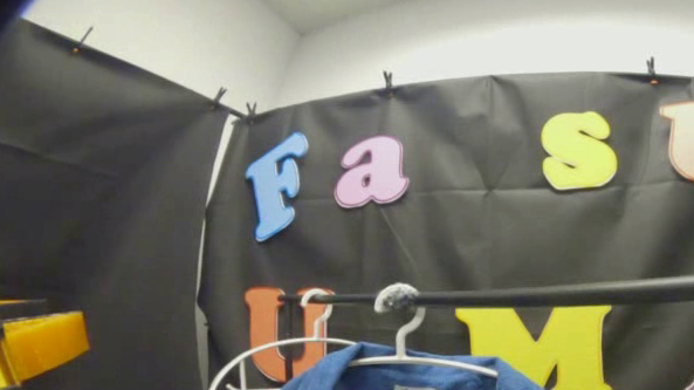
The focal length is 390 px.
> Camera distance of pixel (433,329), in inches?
31.8
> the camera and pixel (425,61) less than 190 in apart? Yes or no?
yes
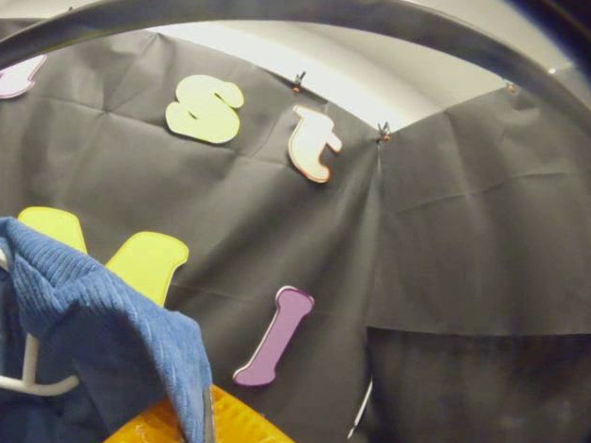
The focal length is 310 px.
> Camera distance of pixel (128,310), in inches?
4.0
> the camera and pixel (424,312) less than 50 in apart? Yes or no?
yes
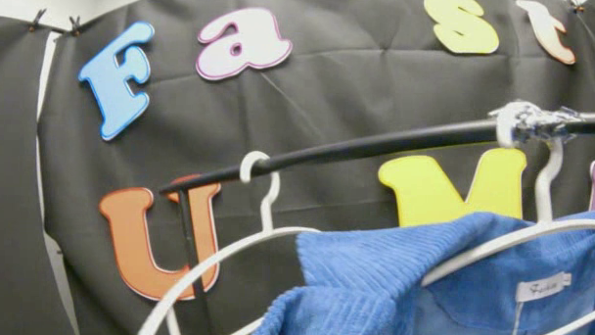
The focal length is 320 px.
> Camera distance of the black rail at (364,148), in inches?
9.1
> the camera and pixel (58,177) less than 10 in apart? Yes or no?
no
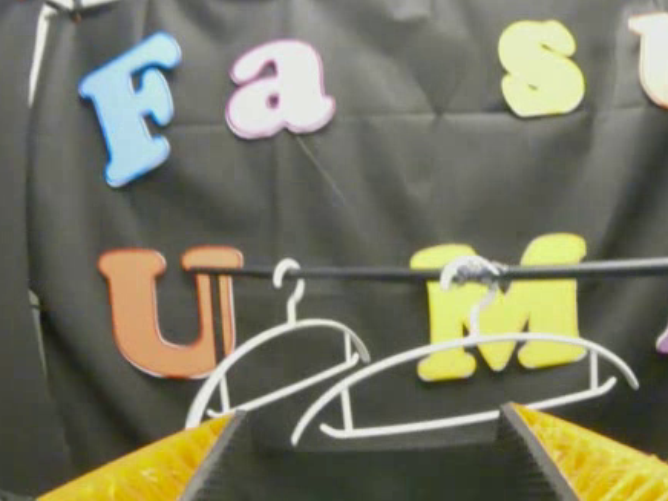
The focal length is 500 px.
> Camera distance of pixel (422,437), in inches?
33.4
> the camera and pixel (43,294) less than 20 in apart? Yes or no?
no
